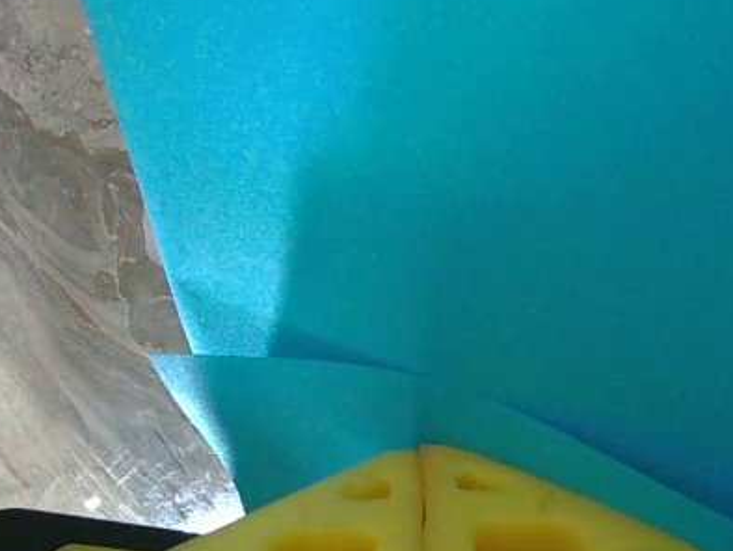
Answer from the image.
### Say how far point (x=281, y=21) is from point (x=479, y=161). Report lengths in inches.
Straight line: 1 in.

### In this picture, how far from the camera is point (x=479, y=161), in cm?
Close to 7 cm.

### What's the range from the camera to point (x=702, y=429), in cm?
I'd say 6 cm.

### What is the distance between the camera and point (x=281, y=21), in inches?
I'd say 3 in.

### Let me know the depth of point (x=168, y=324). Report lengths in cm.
Around 13 cm.

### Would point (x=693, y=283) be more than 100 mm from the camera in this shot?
No.

